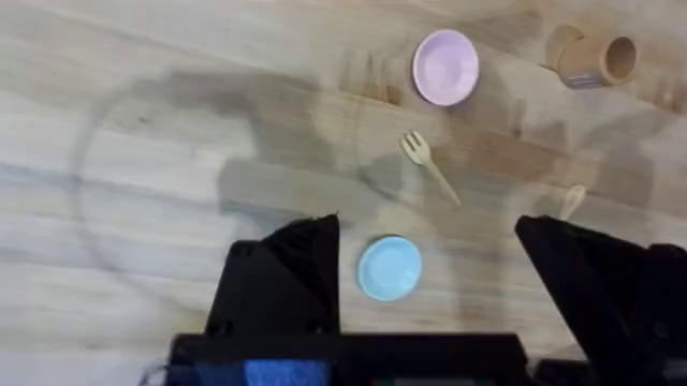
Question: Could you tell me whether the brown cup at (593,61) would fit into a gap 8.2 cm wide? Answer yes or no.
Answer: Yes.

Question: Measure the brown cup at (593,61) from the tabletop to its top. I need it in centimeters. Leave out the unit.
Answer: 5.9

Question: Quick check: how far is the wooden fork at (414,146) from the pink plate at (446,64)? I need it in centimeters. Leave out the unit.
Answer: 9.5

